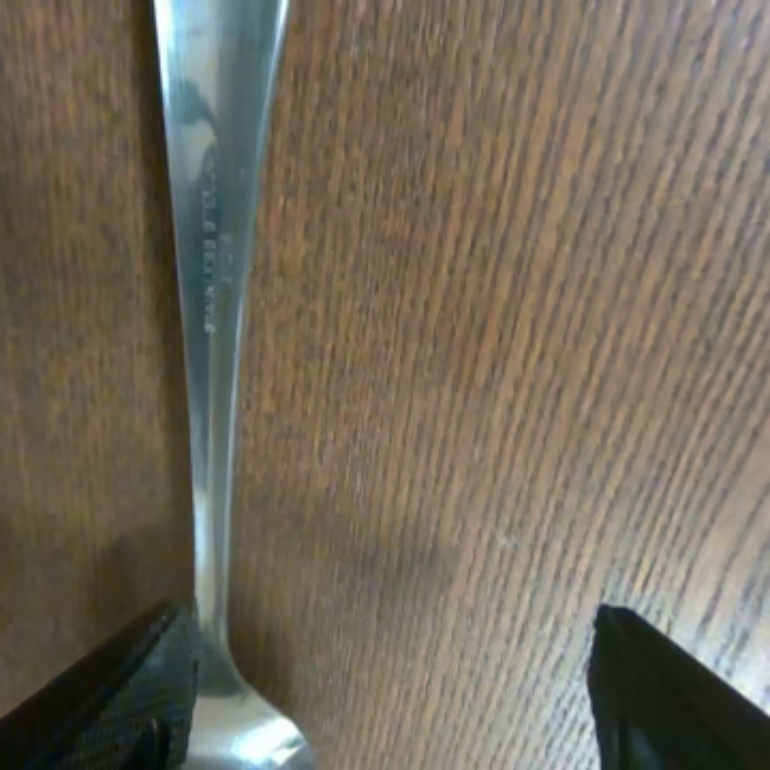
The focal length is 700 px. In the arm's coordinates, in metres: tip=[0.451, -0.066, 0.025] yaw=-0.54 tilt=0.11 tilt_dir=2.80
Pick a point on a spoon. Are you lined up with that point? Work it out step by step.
Spoon: at (219, 35)
Going straight down, the gripper lands at: (406, 508)
Offset right in the picture ≈ -0.024 m
Offset up in the picture ≈ 0.074 m
Picture right, in the arm's axes = (cos(yaw), sin(yaw)) = (cos(-0.54), sin(-0.54)) = (0.858, -0.514)
Picture up, in the arm's axes = (-sin(yaw), cos(yaw)) = (0.514, 0.858)
Move = offset right · picture right + offset up · picture up = -0.024 · (0.858, -0.514) + 0.074 · (0.514, 0.858) = (0.017, 0.076) m
New position = tip + move = (0.451, -0.066) + (0.017, 0.076) = (0.468, 0.010) m
Length of the move = √(0.017² + 0.076²) = 0.078 m
Lined up (within 0.02 m)? 0.078 ≥ 0.02, so no
